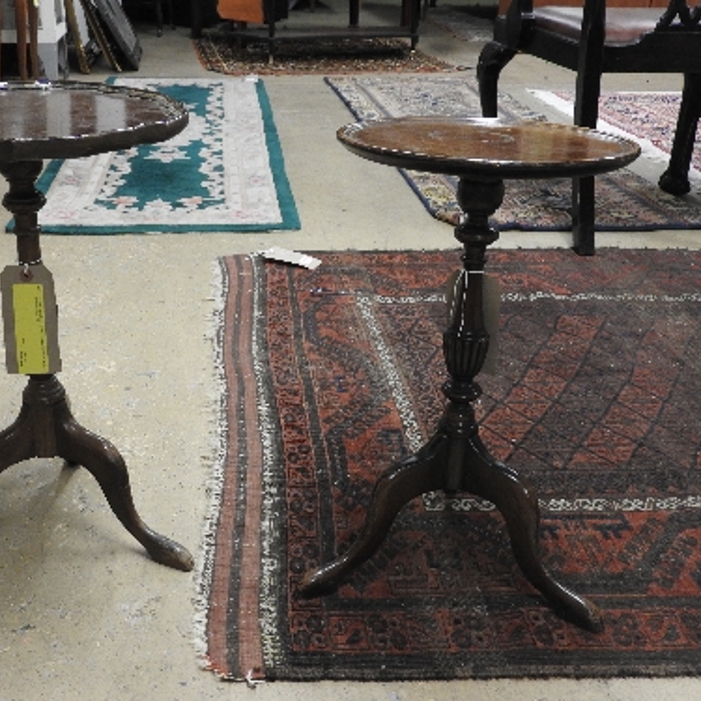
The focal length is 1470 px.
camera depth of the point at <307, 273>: 255.4 centimeters.
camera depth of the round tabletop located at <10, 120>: 157.7 centimeters.
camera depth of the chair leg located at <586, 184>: 270.3 centimeters.
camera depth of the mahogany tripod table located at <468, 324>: 163.3 centimeters.
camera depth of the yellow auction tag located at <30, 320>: 164.0 centimeters.
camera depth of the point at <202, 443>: 192.5 centimeters.
